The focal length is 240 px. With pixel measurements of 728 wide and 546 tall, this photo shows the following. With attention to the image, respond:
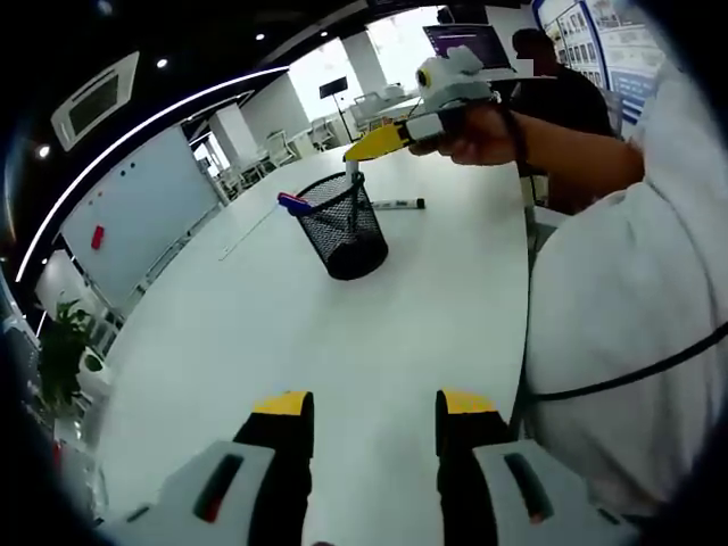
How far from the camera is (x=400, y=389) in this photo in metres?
0.167

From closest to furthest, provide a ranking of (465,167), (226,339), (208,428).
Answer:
(208,428) < (226,339) < (465,167)

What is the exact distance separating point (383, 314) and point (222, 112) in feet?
23.406

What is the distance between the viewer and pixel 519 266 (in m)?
0.207

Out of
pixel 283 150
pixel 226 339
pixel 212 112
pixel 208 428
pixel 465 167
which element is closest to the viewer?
pixel 208 428

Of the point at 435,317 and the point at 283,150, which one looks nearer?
the point at 435,317

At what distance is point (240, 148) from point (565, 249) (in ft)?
22.811

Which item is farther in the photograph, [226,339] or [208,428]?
[226,339]

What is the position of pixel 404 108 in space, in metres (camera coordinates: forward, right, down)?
(1.903, 0.298, -1.638)

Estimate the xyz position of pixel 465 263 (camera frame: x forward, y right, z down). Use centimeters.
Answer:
(23.5, 9.5, -1.5)

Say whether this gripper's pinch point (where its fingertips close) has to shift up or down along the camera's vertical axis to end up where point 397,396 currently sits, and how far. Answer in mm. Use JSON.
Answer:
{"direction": "down", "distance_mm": 38}

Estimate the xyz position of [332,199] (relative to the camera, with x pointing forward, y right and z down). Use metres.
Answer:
(0.209, -0.037, -0.071)

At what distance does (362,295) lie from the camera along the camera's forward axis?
25.2 centimetres

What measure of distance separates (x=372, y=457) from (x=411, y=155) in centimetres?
60.2

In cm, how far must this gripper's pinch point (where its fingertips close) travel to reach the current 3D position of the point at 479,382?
8.6

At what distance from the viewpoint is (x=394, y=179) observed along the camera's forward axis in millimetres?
454

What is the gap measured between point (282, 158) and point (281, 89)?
8.995 feet

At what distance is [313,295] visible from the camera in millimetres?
279

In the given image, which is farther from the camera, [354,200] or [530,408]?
[354,200]

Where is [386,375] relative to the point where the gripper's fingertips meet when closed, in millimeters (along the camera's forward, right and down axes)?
(55, 12, 27)

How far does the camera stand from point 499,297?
0.193 metres

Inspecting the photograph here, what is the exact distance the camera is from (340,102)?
4103mm

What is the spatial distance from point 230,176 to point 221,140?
5.410ft

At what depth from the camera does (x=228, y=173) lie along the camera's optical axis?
14.933ft

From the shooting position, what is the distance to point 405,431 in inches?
5.59

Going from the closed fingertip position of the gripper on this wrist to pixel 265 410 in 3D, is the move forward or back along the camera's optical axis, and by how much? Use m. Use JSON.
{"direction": "back", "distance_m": 0.042}
